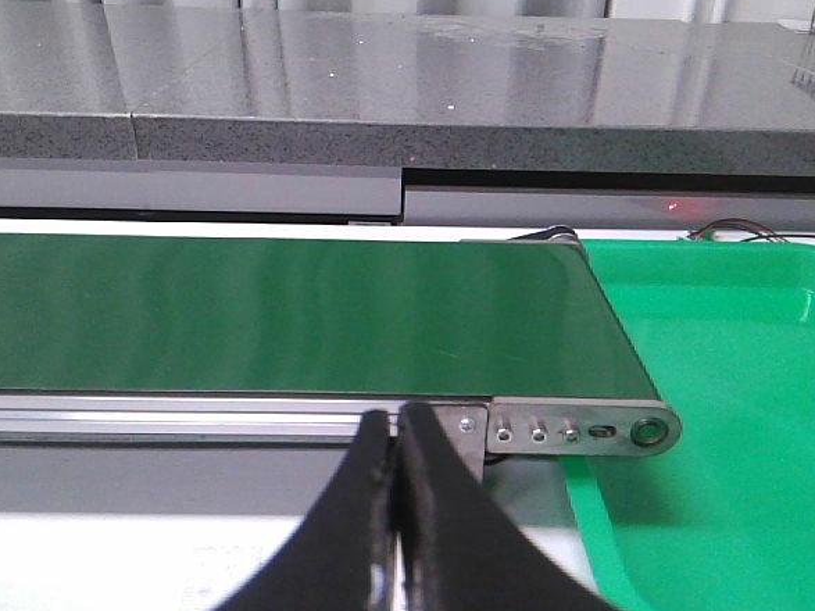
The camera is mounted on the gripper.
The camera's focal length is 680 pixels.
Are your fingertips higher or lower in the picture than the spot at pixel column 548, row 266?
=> lower
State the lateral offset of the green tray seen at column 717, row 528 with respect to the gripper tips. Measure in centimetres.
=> right: 14.6
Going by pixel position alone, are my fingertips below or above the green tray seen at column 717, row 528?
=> above
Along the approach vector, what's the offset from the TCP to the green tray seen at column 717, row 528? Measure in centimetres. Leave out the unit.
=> 15.9
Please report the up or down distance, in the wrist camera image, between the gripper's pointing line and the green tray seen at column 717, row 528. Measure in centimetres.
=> down: 15.1
